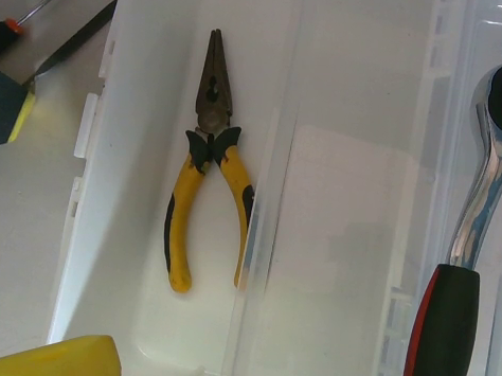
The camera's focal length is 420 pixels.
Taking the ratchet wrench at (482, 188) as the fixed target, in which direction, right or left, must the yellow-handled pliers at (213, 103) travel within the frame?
Right
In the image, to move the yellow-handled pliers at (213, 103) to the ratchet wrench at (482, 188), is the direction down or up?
Down
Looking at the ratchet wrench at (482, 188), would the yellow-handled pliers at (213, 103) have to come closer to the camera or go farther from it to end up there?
Closer
